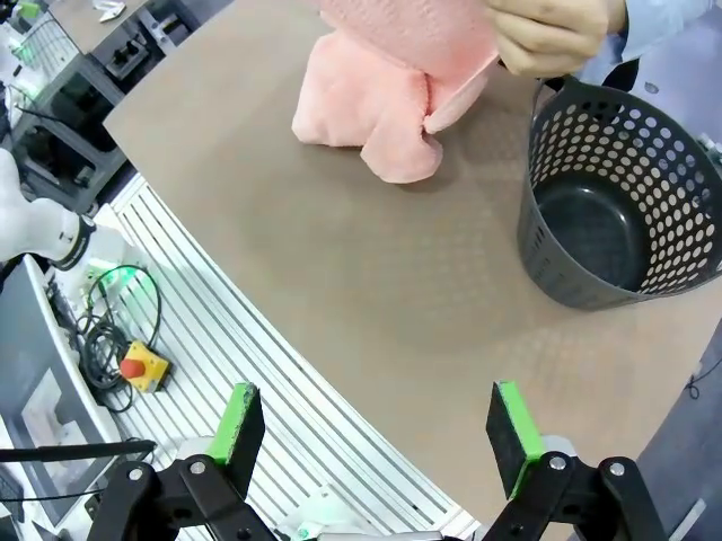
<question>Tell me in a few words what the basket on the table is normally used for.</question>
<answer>Holding or carrying small items</answer>
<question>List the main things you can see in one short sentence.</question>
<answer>I can see a pink cloth held by a hand, a basket with holes, a brown tabletop, a small box with a push button, some cables and a gripper.</answer>
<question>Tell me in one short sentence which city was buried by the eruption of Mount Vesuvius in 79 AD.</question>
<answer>The Roman city of Pompeii was buried by the eruption of Mount Vesuvius in 79 AD.</answer>
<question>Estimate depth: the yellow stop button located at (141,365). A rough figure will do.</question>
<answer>27 inches.</answer>
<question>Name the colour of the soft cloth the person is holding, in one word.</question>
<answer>Pink</answer>
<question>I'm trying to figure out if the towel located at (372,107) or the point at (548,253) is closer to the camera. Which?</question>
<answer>The point at (548,253).</answer>
